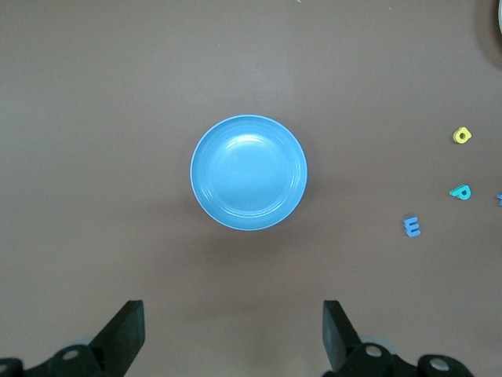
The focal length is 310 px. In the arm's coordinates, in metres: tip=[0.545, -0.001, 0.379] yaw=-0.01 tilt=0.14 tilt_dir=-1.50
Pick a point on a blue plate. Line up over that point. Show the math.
Blue plate: at (249, 172)
Where the gripper would land: (244, 178)
Error right in the image ≈ 0.008 m
Error up in the image ≈ 0.011 m
Image right, in the arm's axes = (cos(yaw), sin(yaw)) = (cos(-0.01), sin(-0.01)) = (1.000, -0.010)
Image up, in the arm's axes = (-sin(yaw), cos(yaw)) = (0.010, 1.000)
Move = error right * image right + error up * image up = 0.008 * (1.000, -0.010) + 0.011 * (0.010, 1.000) = (0.008, 0.011) m
Goal = tip + move = (0.545, -0.001) + (0.008, 0.011) = (0.553, 0.010) m
Length of the move = sqrt(0.008^2 + 0.011^2) = 0.014 m
Already lined up (within 0.02 m)? 0.014 < 0.02, so yes
